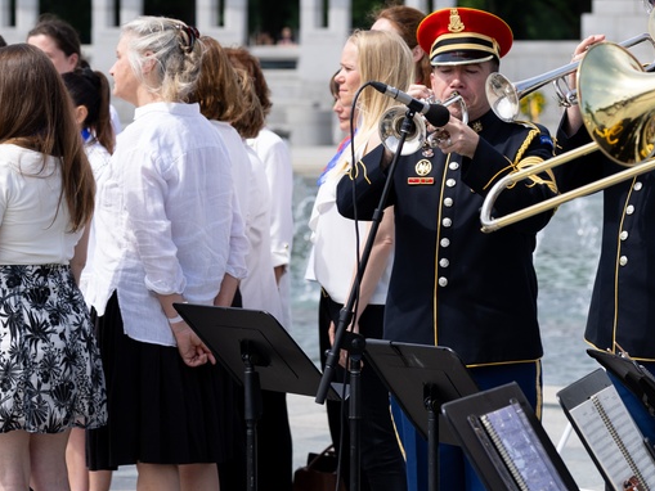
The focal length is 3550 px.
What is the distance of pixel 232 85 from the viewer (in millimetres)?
13322

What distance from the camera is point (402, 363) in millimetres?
9045

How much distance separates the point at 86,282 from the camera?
12.5 meters

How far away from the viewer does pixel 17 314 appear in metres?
11.6

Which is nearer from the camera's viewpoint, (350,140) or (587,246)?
(350,140)

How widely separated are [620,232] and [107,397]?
7.36 feet

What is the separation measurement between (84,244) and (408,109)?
4.27m

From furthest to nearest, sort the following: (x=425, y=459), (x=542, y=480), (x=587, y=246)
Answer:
(x=587, y=246), (x=425, y=459), (x=542, y=480)

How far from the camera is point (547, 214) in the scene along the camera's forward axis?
33.7 feet

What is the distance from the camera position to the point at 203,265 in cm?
1206

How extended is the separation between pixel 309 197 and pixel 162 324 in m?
32.2

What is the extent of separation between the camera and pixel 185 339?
467 inches

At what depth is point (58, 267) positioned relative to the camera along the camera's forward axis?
38.8ft

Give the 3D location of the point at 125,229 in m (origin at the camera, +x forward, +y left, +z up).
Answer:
(11.84, 0.67, 0.05)

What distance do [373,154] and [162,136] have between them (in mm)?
935

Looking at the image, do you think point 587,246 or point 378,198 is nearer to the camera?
point 378,198

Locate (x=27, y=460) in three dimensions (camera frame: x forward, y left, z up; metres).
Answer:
(11.65, 0.98, -0.71)

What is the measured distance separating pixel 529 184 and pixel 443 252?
1.85ft

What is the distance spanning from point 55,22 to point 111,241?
156 inches

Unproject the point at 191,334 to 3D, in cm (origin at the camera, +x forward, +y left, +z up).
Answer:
(1184, 45, -30)

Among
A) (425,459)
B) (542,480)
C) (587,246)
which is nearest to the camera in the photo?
(542,480)

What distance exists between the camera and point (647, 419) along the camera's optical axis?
1024cm

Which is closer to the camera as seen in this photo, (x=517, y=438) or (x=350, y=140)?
(x=517, y=438)
